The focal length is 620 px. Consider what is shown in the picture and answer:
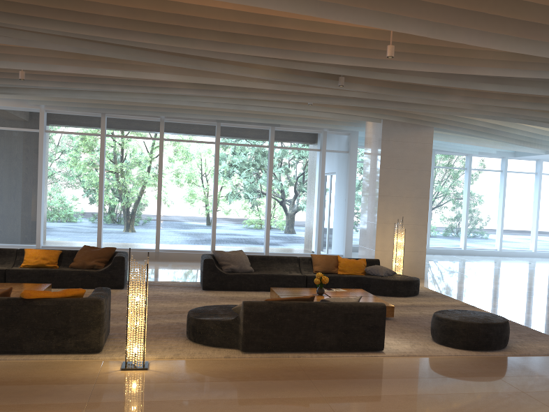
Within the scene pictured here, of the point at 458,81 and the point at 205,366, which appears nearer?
the point at 205,366

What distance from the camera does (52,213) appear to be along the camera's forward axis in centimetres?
1536

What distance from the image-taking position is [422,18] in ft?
20.0

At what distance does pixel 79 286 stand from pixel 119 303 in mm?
1494

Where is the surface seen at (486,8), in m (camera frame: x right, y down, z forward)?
(2.07, -1.94, 6.01)

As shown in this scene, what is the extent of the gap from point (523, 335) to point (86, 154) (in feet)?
36.5

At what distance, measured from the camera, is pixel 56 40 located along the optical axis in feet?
26.0

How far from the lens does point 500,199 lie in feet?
70.2

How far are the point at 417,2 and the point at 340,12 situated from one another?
764 mm

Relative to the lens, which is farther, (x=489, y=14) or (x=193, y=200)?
(x=193, y=200)

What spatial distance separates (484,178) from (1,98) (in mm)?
15188

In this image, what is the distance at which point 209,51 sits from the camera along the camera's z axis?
8.11m

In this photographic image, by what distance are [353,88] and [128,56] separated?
3428 mm

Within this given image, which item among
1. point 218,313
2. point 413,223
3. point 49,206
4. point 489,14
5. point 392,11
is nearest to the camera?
point 392,11

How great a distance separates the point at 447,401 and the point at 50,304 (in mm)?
4063

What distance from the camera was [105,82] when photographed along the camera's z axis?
1129 cm

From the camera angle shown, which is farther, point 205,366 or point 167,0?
point 167,0

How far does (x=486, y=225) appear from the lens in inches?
844

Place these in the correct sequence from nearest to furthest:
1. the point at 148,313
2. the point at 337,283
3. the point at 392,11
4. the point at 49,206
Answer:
the point at 392,11 < the point at 148,313 < the point at 337,283 < the point at 49,206

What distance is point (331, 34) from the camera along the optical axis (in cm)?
768

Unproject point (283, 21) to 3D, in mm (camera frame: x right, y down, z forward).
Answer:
(116, -2167, 7395)

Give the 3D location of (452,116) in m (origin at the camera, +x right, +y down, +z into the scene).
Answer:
(4.05, -2.04, 13.92)

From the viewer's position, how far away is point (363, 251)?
14.8 metres
